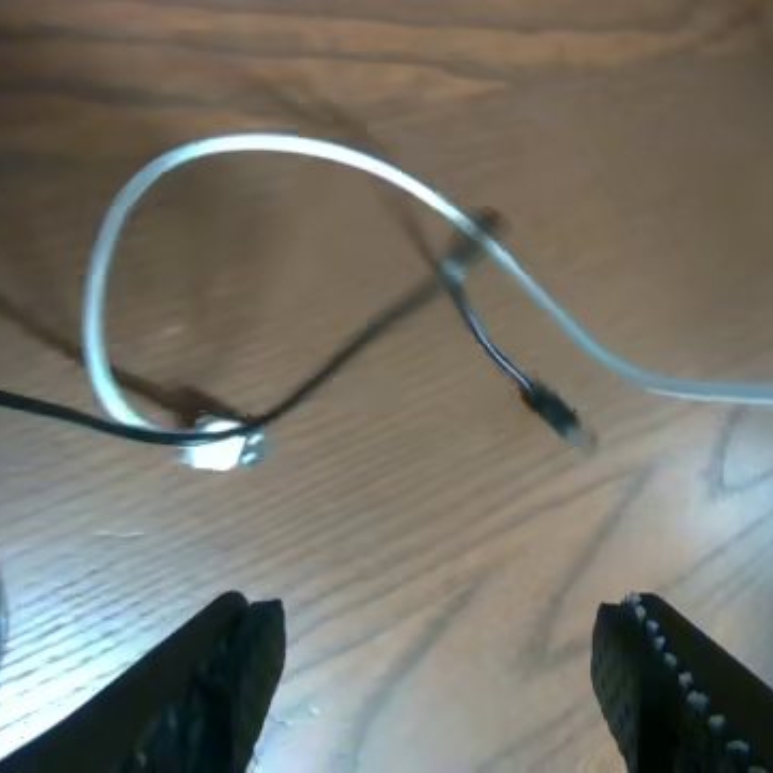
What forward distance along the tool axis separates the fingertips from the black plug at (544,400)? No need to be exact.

192 millimeters along the approach axis.

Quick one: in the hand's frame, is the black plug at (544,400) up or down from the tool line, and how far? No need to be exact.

It's 62 millimeters down.

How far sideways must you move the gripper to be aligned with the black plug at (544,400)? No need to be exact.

Maybe 44 millimeters right.

